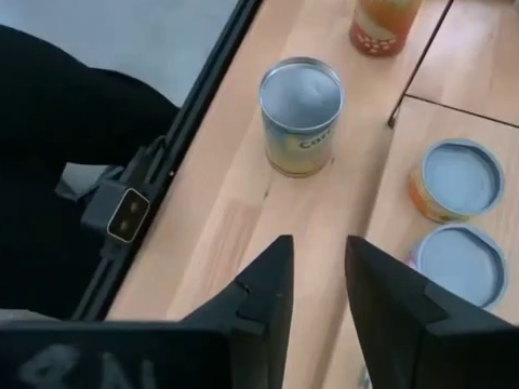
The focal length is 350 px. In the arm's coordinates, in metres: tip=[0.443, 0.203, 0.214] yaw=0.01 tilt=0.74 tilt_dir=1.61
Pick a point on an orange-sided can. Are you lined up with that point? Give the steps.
Orange-sided can: pixel (385, 16)
Where the gripper would land if it went straight down: (307, 305)
Offset right in the picture ~ 0.080 m
Offset up in the picture ~ 0.272 m
Picture right, in the arm's axes = (cos(yaw), sin(yaw)) = (cos(0.01), sin(0.01)) = (1.000, 0.010)
Picture up, in the arm's axes = (-sin(yaw), cos(yaw)) = (-0.010, 1.000)
Move = offset right * picture right + offset up * picture up = 0.080 * (1.000, 0.010) + 0.272 * (-0.010, 1.000) = (0.077, 0.273) m
New position = tip + move = (0.443, 0.203) + (0.077, 0.273) = (0.520, 0.476) m
Length of the move = sqrt(0.077**2 + 0.273**2) = 0.284 m
Lined up (within 0.02 m)? 0.284 >= 0.02, so no
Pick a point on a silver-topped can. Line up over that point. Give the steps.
Silver-topped can: pixel (301, 90)
Where the gripper would land if it went straight down: (307, 305)
Offset right in the picture ~ -0.006 m
Offset up in the picture ~ 0.154 m
Picture right, in the arm's axes = (cos(yaw), sin(yaw)) = (cos(0.01), sin(0.01)) = (1.000, 0.010)
Picture up, in the arm's axes = (-sin(yaw), cos(yaw)) = (-0.010, 1.000)
Move = offset right * picture right + offset up * picture up = -0.006 * (1.000, 0.010) + 0.154 * (-0.010, 1.000) = (-0.008, 0.154) m
New position = tip + move = (0.443, 0.203) + (-0.008, 0.154) = (0.435, 0.357) m
Length of the move = sqrt((-0.008)**2 + 0.154**2) = 0.154 m
Lined up before the move (within 0.02 m)? 0.154 >= 0.02, so no
